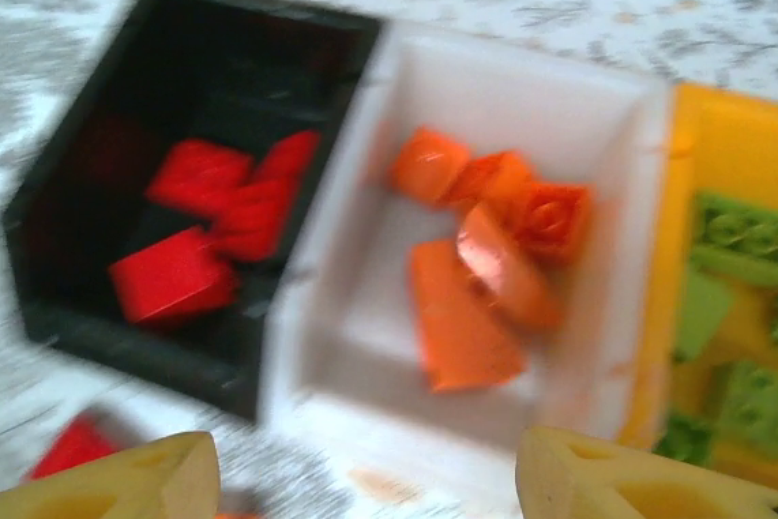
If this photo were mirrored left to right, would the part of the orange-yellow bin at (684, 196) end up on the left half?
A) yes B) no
A)
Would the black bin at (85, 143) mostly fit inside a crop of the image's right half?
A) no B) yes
A)
